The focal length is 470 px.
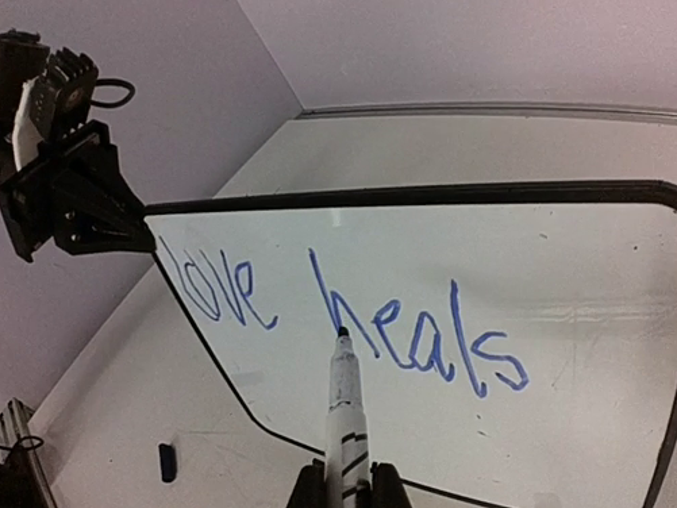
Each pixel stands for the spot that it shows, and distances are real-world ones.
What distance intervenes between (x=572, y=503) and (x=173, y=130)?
2.416 feet

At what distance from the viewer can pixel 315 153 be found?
71.0 centimetres

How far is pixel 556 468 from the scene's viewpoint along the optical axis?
19.6cm

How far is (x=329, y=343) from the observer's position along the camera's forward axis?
9.32 inches

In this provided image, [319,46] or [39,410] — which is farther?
[319,46]

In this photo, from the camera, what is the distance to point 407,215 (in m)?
0.164

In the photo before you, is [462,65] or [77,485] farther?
[462,65]

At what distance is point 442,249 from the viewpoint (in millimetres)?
165

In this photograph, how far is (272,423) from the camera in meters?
0.339

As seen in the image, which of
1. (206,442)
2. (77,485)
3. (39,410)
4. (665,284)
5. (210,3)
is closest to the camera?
(665,284)

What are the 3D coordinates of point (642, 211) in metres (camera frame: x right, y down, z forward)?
(0.086, -0.012, 0.113)

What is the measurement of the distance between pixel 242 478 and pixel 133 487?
0.483 feet

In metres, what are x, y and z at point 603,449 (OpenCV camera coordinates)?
(0.117, 0.087, 0.171)

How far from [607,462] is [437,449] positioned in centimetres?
9.6

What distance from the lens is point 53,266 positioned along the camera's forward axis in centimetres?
62.4

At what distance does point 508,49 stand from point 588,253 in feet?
1.590

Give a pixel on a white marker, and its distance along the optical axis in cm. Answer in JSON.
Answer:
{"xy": [343, 408], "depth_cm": 11.1}

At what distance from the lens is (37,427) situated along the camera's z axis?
57.4 cm
